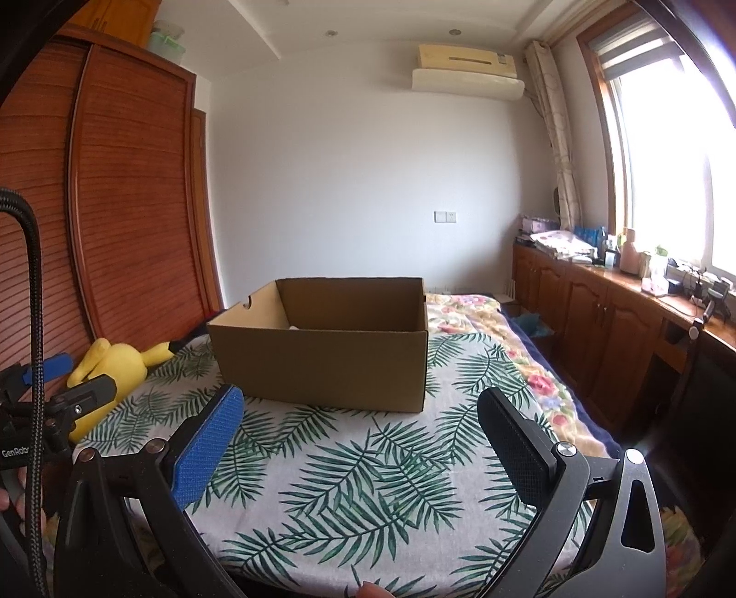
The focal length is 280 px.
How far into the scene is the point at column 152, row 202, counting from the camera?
About 0.89 m from the camera.
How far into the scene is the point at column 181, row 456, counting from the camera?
About 0.06 m from the camera.
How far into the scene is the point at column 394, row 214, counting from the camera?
About 2.03 m from the camera.
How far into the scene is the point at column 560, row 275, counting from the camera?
About 1.37 m from the camera.
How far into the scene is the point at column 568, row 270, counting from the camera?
About 1.28 m from the camera.
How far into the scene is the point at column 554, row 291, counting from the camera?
About 1.44 m from the camera.
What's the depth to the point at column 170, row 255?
The point at column 170, row 255 sits about 1.04 m away.
